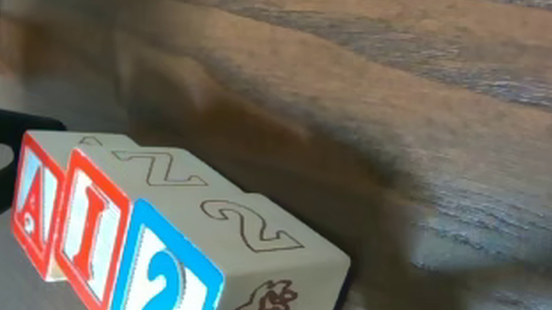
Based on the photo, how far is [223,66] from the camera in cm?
13.6

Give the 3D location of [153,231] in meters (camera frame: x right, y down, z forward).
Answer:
(-0.022, 0.014, 0.103)

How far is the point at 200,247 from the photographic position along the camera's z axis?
0.313 feet

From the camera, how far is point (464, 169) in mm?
95

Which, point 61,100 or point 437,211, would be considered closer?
point 437,211

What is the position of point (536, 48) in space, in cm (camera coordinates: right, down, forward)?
(3.8, -1.5, 8.7)

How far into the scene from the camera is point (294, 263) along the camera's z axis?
99 mm

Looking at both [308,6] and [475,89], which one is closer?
[475,89]

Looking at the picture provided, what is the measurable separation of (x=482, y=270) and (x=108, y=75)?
12.5cm

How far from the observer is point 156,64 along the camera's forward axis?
15.6 centimetres

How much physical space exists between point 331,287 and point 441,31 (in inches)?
1.92

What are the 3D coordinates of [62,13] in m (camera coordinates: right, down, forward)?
(-0.075, -0.049, 0.198)

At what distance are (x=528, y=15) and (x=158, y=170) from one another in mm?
76

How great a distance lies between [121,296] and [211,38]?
65mm

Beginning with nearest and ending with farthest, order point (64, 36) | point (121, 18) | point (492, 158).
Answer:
point (492, 158)
point (121, 18)
point (64, 36)

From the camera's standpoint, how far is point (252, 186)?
12.9 cm

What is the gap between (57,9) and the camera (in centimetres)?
20.0

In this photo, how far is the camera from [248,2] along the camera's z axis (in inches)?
5.14

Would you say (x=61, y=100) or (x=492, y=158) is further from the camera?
(x=61, y=100)

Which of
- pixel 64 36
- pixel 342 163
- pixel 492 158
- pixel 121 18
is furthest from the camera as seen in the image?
pixel 64 36

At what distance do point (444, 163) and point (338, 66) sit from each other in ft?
0.095

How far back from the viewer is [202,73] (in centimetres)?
14.2
